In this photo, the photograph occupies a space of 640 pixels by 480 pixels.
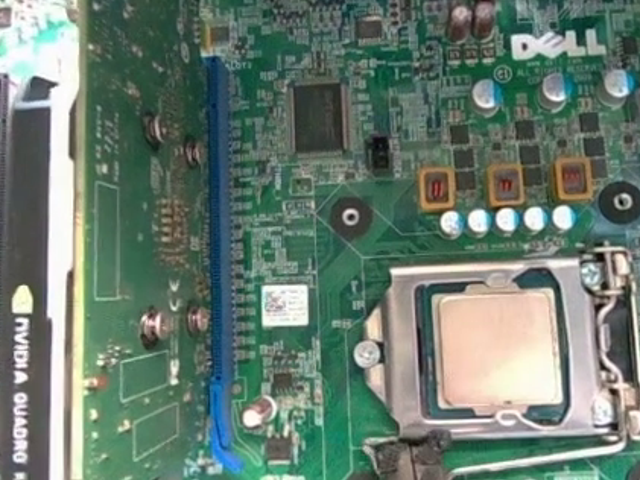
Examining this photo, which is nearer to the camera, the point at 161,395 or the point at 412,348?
the point at 161,395

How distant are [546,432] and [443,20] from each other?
11.6 centimetres

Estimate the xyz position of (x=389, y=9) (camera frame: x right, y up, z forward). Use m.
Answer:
(0.020, 0.067, 0.171)

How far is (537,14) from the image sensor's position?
165mm

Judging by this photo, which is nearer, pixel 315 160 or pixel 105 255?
pixel 105 255

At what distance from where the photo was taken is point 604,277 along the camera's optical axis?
0.155 metres

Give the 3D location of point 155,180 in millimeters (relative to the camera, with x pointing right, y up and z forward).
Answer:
(-35, 13, 132)

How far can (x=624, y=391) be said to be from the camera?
151mm

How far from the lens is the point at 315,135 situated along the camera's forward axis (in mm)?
170

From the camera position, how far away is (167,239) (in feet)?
0.446

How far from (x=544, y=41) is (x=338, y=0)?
0.199ft

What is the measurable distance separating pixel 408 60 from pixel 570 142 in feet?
0.168

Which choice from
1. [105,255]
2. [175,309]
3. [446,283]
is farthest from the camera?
[446,283]

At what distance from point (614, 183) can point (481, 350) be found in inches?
2.30

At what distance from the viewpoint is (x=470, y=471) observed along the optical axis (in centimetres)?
15.9

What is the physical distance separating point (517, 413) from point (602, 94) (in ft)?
0.293

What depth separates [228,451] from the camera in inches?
6.20

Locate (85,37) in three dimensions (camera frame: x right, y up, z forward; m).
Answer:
(-0.040, 0.035, 0.106)

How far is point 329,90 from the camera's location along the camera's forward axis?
17.0cm

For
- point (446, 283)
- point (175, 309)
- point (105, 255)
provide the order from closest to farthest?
point (105, 255) → point (175, 309) → point (446, 283)

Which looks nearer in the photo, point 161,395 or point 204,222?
point 161,395

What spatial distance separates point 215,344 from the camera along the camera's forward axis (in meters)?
0.161
